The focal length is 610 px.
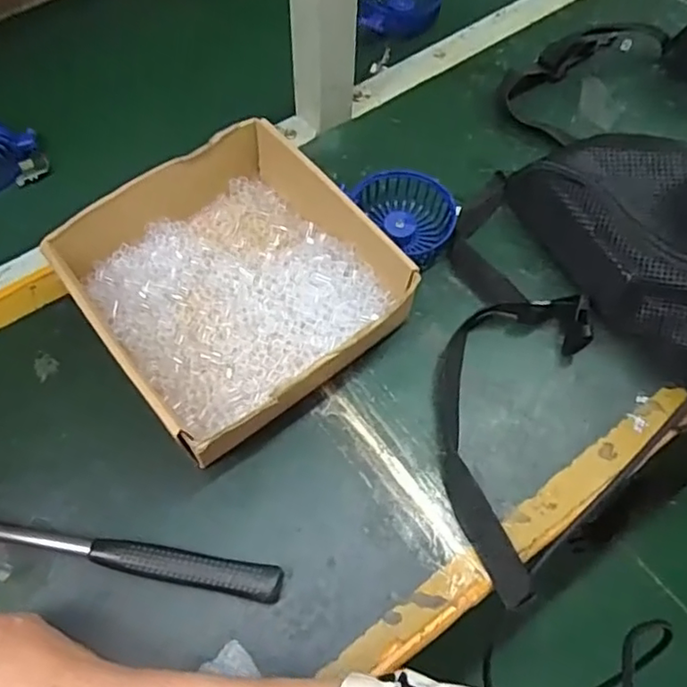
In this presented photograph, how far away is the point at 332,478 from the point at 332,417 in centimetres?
4.7

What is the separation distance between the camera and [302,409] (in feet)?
1.50

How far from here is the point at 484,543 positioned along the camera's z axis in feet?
1.36

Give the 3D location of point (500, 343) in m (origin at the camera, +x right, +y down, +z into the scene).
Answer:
(0.124, 0.000, 0.490)

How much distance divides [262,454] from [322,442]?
0.148 ft

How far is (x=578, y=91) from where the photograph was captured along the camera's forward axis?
2.050ft

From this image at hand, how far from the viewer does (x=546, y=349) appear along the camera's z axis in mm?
491

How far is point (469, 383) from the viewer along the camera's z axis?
1.556ft

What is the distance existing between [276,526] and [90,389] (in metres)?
0.18

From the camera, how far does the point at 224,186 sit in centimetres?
52.7

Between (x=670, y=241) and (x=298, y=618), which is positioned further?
(x=670, y=241)

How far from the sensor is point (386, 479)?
0.44 meters

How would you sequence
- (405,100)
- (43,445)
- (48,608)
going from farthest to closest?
(405,100), (43,445), (48,608)

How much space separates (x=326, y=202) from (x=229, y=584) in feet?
0.96

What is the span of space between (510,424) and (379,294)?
13.9 centimetres

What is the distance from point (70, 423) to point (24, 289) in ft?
0.45

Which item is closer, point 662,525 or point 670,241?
point 670,241

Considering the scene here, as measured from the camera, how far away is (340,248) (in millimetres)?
492

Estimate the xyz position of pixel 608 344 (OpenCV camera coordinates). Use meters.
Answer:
(0.209, 0.002, 0.494)

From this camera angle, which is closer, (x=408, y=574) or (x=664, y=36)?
(x=408, y=574)

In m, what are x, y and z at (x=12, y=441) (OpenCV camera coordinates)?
(-0.243, 0.072, 0.432)

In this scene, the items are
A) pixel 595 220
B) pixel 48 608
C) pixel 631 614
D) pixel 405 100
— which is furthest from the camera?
pixel 631 614

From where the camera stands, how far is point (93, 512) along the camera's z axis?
408 millimetres
